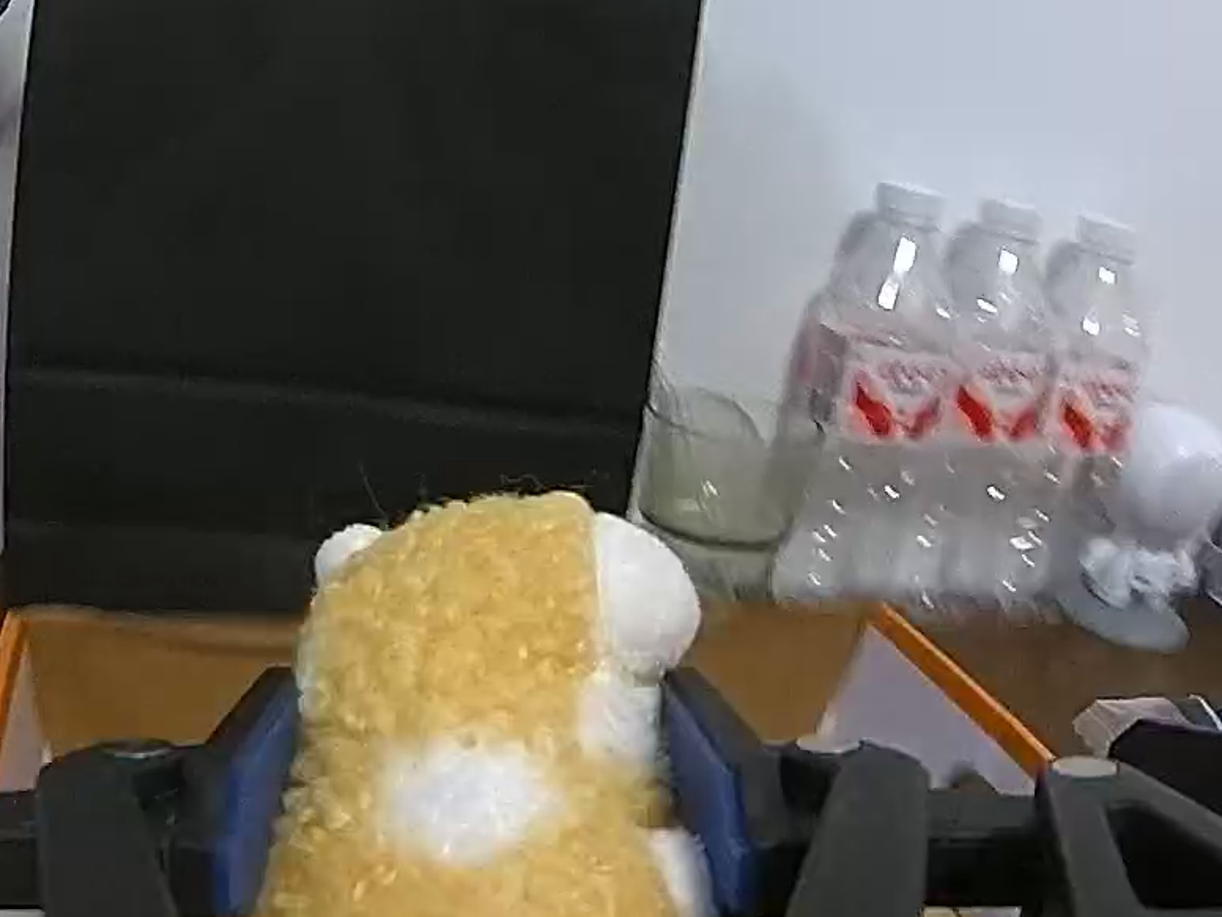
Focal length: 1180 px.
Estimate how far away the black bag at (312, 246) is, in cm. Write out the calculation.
Physical span ≈ 24.6 cm
Edge pixels: (16, 219), (662, 279)
Apparent span = √((662 − 16)² + (279 − 219)²) = 649 px
Depth = focal length × physical span ÷ apparent span = 1180 × 24.6 ÷ 649 = 44.7 cm
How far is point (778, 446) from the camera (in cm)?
58.8
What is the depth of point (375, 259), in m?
0.439
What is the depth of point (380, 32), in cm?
41.9
